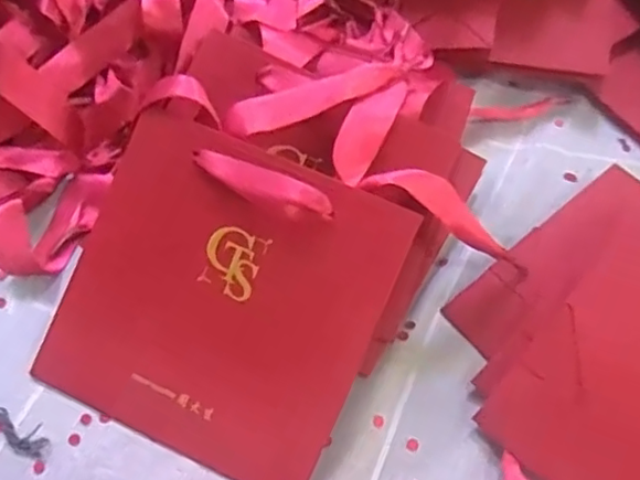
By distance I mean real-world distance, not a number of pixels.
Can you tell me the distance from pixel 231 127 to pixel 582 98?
0.243 m

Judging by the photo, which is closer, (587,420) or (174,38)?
(587,420)

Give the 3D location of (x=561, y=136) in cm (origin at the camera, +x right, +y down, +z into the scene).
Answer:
(14.9, -6.4, 40.5)

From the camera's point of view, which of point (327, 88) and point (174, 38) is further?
point (174, 38)

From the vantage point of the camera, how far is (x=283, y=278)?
289 millimetres

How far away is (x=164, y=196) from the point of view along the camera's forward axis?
30.2 centimetres

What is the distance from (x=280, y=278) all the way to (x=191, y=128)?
8.2cm

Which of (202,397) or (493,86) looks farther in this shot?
(493,86)

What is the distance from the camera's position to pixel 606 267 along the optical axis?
312mm

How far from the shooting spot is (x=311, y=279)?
286 mm

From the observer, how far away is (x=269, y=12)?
0.411m

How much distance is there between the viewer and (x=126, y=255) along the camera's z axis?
12.01 inches

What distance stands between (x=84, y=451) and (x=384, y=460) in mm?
134

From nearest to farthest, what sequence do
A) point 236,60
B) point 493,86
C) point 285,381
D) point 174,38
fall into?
point 285,381, point 236,60, point 174,38, point 493,86

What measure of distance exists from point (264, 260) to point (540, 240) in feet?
0.486

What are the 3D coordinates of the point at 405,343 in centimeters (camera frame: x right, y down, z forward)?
(4.2, 5.1, 32.6)

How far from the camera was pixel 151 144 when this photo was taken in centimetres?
30.8

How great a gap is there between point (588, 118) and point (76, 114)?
30.7 cm

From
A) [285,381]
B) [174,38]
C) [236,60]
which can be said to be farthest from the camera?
[174,38]

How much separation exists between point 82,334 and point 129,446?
5.5 cm

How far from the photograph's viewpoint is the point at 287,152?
322 mm

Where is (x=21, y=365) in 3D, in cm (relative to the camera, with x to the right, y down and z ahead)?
(-14.0, 5.9, 31.4)

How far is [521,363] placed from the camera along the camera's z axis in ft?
0.990
